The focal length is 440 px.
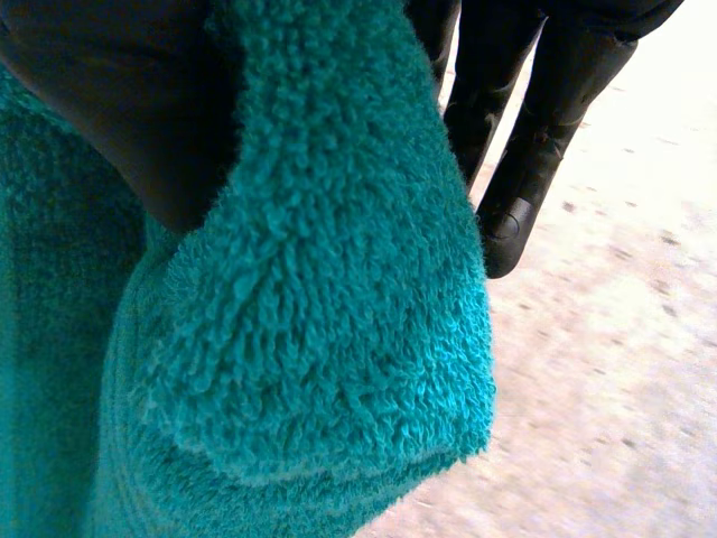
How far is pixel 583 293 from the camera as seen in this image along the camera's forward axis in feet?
1.513

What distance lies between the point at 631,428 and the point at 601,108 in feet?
1.195

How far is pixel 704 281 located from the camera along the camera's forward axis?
0.455 metres

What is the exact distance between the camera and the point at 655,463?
16.02 inches

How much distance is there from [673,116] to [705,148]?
52mm

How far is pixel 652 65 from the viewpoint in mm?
540

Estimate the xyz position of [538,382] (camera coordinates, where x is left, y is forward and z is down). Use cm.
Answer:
(-18.3, 43.7, 11.7)

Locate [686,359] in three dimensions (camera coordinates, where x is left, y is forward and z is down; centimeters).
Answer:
(-32.9, 43.3, 9.3)

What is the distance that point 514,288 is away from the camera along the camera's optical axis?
468mm

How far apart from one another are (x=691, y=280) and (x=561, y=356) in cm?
16.3

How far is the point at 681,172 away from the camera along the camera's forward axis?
494 mm

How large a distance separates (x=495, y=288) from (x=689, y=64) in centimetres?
38.2

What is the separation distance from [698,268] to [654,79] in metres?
0.243

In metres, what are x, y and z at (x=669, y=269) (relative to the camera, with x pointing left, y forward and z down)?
(-0.332, 0.462, 0.004)

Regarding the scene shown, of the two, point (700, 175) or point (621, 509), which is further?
point (700, 175)

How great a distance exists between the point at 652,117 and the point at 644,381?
0.311 meters

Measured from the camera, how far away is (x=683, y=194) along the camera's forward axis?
48.6 cm

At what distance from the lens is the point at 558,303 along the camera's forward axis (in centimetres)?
46.0

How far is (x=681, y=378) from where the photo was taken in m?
0.428
